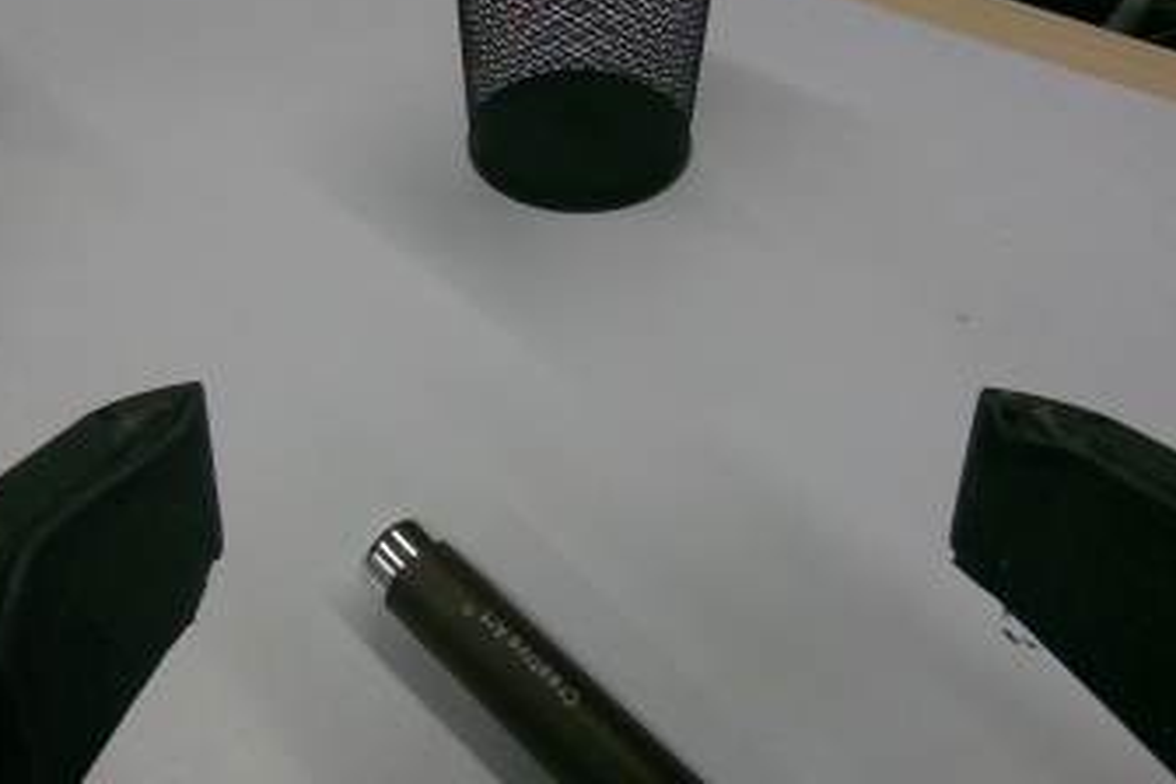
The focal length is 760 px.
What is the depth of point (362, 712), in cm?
16.2
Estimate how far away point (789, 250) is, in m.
0.25
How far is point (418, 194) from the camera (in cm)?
27.3
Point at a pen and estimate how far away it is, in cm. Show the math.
Location: (533, 670)
Endpoints: (490, 713), (554, 644)
Size in pixels = √((554 − 490)² + (713 − 644)²) = 94 px
True size ≈ 1.8 cm
Depth = focal length × true size ÷ size in pixels = 760 × 1.8 ÷ 94 = 14.6 cm
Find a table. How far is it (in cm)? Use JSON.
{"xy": [834, 379], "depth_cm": 21.3}
